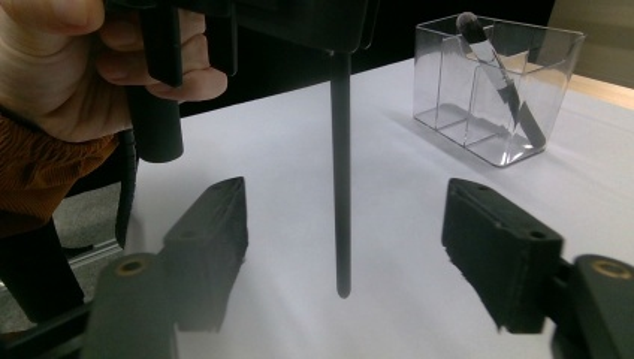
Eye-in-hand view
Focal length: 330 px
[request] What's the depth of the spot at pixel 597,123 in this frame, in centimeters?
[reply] About 32 centimeters.
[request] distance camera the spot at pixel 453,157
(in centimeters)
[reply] About 30 centimeters.
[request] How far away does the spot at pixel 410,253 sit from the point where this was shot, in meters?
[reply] About 0.22 meters.
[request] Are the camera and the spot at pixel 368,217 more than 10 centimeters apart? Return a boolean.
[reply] True
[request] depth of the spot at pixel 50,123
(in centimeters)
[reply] About 18 centimeters.
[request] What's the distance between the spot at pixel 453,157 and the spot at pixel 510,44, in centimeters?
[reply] About 11 centimeters.
